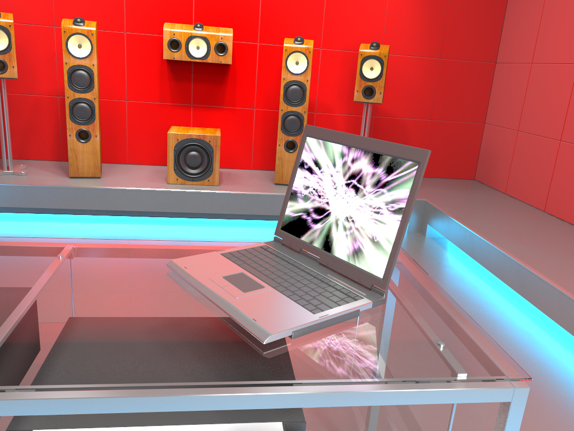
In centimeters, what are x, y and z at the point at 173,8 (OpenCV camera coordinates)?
(-85, -154, 371)

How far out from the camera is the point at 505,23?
4.04 m

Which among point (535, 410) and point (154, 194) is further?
point (154, 194)

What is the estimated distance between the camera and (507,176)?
3957 mm

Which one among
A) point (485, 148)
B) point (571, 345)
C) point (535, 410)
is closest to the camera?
point (535, 410)

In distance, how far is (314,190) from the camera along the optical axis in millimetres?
1070

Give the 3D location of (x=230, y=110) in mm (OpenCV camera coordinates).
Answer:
(-456, -838, 3985)

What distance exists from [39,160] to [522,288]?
11.5 feet

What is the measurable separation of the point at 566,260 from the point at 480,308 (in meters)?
0.52

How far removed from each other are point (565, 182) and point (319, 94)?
1.92 metres

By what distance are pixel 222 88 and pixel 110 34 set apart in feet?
2.97

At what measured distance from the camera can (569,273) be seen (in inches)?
93.6

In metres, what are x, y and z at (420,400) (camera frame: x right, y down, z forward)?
(0.19, 0.26, 0.71)

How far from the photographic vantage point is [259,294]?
87 centimetres

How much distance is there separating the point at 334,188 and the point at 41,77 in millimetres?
3467

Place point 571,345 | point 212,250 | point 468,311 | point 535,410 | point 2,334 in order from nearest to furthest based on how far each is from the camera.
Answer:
1. point 2,334
2. point 212,250
3. point 535,410
4. point 571,345
5. point 468,311

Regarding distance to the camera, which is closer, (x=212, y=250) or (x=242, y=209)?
(x=212, y=250)

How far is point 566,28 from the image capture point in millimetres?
3335

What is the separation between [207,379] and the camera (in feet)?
2.17

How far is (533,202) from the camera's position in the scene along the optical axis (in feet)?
11.9

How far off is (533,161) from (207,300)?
3.42 metres

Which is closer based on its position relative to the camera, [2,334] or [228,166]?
[2,334]

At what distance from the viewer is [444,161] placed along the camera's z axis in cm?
436
